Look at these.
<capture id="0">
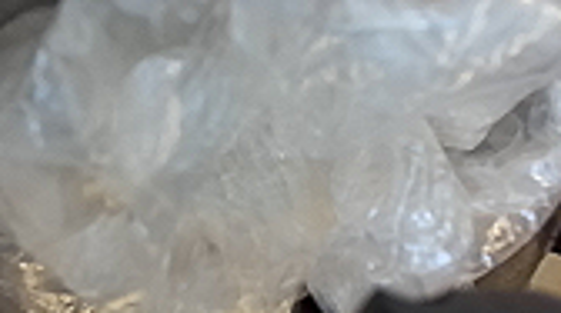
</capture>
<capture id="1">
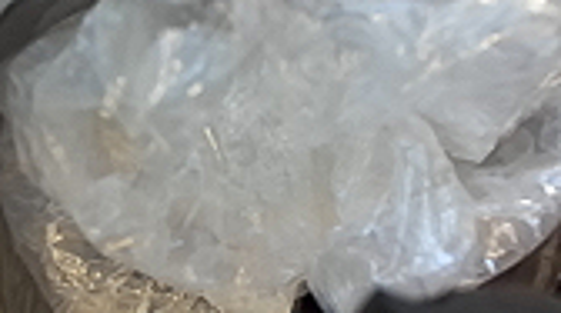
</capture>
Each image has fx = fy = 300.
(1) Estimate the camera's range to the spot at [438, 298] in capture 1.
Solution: 6.7 cm
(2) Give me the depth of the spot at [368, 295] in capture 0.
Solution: 12.9 cm
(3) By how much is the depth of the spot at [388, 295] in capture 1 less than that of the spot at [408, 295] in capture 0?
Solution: 4.7 cm
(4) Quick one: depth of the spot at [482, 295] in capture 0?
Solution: 6.1 cm
